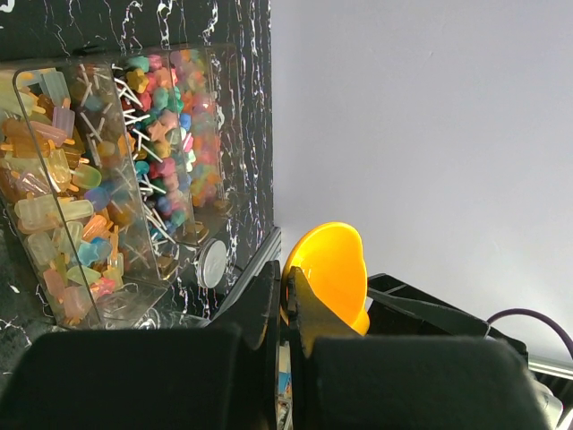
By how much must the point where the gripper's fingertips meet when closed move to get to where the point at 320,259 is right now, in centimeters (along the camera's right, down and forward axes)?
(1.6, -0.1, 0.8)

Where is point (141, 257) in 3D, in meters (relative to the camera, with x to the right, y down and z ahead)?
(-0.154, 0.041, 0.367)

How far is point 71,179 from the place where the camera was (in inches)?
11.66

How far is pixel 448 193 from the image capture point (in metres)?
0.811

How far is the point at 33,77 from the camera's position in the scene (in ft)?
0.859

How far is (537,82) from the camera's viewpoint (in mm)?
670

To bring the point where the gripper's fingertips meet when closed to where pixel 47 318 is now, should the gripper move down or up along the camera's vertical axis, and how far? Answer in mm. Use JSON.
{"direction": "down", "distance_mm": 72}

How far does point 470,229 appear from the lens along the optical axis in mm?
830

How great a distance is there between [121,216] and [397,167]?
2.141 feet

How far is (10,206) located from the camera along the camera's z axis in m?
0.263

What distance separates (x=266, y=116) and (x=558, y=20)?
0.573 metres

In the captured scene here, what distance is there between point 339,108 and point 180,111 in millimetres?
481

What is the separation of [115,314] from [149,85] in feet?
0.800

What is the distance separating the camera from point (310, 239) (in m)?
0.148

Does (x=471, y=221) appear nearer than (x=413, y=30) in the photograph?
No

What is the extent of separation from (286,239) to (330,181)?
8.80 inches

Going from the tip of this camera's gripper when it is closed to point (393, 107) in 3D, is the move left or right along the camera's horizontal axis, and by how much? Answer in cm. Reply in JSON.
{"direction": "right", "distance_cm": 23.7}

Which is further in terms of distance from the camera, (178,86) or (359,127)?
(359,127)

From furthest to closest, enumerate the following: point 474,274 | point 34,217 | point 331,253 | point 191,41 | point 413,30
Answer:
point 474,274 → point 413,30 → point 191,41 → point 34,217 → point 331,253

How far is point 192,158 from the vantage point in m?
0.461

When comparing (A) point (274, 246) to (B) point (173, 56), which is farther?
(A) point (274, 246)

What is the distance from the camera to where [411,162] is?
81.0cm

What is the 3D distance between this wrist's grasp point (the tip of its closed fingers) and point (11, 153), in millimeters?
230

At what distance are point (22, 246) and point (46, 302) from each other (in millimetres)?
59

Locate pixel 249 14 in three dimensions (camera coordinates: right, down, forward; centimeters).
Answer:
(-6.9, -36.7, 62.5)

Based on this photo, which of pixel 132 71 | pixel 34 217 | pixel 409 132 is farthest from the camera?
pixel 409 132

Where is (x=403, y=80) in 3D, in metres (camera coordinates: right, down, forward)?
(0.248, -0.297, 0.746)
